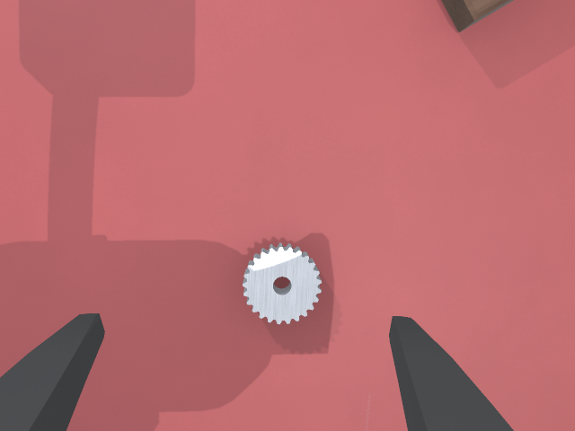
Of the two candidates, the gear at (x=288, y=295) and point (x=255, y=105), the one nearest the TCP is the gear at (x=288, y=295).
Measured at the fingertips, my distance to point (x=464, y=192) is 101 mm.
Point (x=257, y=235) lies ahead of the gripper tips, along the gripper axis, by 54 mm.
